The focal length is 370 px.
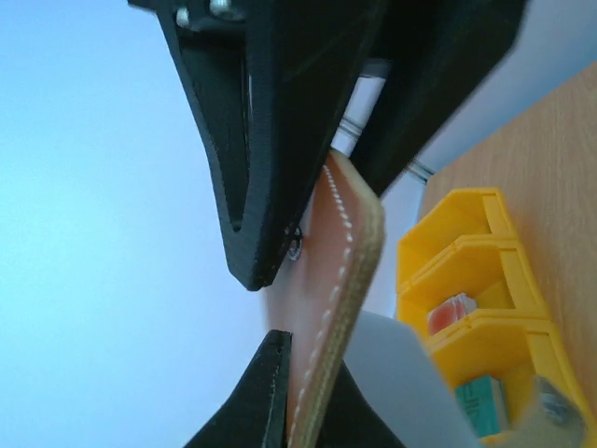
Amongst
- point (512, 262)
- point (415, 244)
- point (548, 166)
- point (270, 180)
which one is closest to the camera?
point (270, 180)

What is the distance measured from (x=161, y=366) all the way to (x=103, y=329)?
9.9 centimetres

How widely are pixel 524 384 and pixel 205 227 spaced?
19.71 inches

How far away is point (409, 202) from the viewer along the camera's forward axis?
0.842 m

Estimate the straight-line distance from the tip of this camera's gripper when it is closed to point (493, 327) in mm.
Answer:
345

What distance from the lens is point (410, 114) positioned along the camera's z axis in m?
0.075

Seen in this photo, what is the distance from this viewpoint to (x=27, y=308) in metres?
0.497

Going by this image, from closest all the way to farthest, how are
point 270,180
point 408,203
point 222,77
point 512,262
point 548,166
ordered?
1. point 270,180
2. point 222,77
3. point 512,262
4. point 548,166
5. point 408,203

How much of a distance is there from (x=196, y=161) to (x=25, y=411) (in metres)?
0.443

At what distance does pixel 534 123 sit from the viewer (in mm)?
591

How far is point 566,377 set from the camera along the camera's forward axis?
314mm

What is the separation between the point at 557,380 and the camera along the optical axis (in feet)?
1.033

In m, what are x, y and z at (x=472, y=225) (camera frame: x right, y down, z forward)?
(0.275, 0.006, 0.565)

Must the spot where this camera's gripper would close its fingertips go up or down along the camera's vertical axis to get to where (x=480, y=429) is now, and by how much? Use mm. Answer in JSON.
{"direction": "down", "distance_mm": 182}

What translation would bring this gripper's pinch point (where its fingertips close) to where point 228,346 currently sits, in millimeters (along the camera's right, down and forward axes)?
(-107, 164, 479)

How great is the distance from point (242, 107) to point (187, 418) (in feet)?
1.783

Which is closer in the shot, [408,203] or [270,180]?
[270,180]

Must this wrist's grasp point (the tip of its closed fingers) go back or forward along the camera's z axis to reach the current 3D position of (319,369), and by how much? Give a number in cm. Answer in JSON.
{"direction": "back", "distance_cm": 3.9}

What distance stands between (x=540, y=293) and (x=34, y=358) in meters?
0.624

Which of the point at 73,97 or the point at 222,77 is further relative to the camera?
the point at 73,97

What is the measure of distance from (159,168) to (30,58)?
0.982 feet

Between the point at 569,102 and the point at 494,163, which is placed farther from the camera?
the point at 494,163

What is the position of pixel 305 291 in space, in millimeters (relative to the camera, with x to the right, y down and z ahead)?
(2, 14, 72)

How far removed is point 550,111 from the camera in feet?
1.865

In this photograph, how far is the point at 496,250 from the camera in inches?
17.82

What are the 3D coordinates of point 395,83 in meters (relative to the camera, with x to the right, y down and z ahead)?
(0.021, -0.029, 0.078)

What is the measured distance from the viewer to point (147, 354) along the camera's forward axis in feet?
1.737
